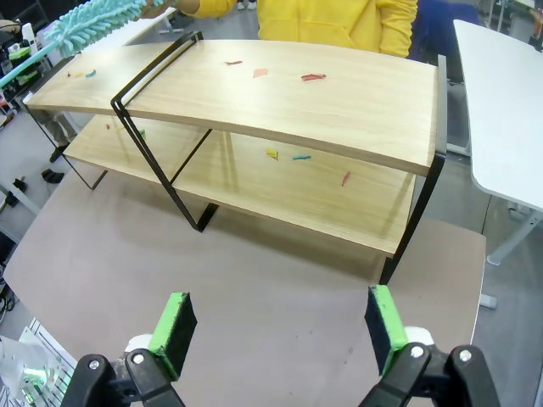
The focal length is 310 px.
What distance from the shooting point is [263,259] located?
0.61 m

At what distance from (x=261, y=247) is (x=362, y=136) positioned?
15.17 inches

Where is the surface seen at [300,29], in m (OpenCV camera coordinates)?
(0.074, -0.465, 0.695)

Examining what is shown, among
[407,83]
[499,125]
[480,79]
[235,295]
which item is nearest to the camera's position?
[407,83]

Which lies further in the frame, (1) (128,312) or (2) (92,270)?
(2) (92,270)

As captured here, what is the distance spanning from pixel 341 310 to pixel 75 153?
2.363 ft

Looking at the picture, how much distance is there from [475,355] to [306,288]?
49.0 centimetres

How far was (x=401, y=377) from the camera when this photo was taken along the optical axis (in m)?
0.08

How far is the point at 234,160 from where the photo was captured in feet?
1.80

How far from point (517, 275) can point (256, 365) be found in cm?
137.2

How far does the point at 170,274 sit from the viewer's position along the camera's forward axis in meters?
0.62

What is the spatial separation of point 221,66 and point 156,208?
43.8 cm

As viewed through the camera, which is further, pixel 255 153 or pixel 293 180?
pixel 255 153

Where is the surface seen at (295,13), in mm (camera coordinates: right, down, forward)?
(60, -501, 670)

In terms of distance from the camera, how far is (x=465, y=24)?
112.1 cm

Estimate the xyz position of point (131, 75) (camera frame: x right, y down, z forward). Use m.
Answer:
(-0.237, -0.227, 0.449)

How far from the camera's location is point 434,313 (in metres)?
0.49

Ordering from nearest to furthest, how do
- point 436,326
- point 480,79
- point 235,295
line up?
point 436,326, point 235,295, point 480,79

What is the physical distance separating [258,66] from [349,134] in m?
0.18

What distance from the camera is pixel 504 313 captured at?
3.446 feet

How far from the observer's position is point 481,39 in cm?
102.2

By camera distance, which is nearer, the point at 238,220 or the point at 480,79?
the point at 238,220

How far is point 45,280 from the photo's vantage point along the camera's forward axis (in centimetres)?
65.4
